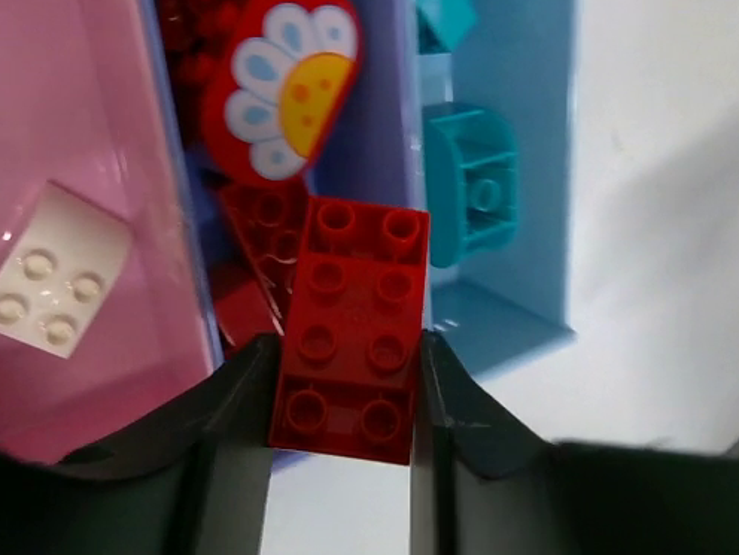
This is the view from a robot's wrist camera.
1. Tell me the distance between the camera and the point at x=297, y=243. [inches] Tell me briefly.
8.7 inches, roughly.
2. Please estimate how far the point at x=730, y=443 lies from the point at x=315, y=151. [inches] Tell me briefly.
It's about 21.4 inches.
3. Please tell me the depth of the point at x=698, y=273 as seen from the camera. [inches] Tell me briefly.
Close to 17.1 inches.
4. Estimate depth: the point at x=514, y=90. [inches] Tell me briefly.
Approximately 9.5 inches.
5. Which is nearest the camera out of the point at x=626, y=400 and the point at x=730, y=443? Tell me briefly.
That would be the point at x=626, y=400.
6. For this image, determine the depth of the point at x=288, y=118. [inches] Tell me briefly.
Roughly 6.8 inches from the viewpoint.
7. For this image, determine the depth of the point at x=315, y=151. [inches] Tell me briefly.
Roughly 7.1 inches from the viewpoint.
